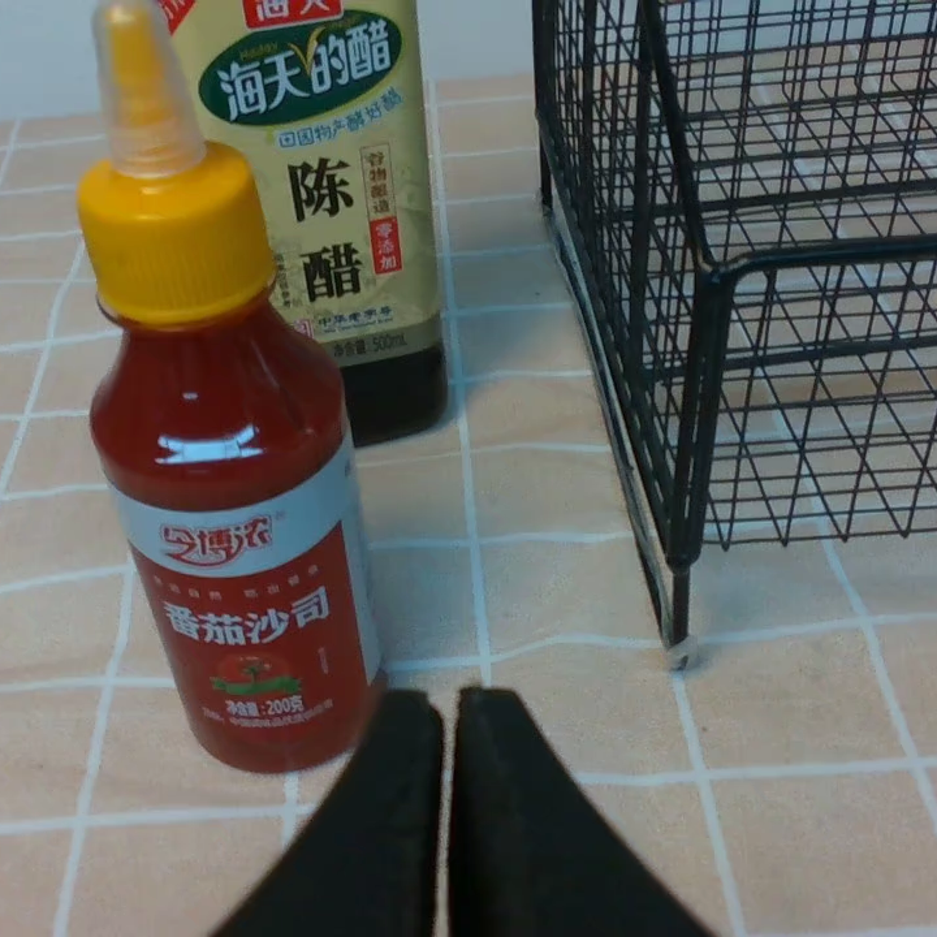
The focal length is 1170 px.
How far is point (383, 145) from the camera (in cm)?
30.1
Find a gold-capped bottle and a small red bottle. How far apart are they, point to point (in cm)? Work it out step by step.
Gold-capped bottle: at (341, 195), depth ≈ 30.8 cm
Small red bottle: at (229, 496), depth ≈ 22.0 cm
Difference in the image plane ≈ 7.9 cm
Depth difference = 30.8 − 22.0 = 8.8 cm
Straight-line distance = √(difference in the image plane² + depth difference²) = √(7.9² + 8.8²) = 11.8 cm
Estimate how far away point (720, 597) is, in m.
0.309
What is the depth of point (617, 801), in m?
0.267
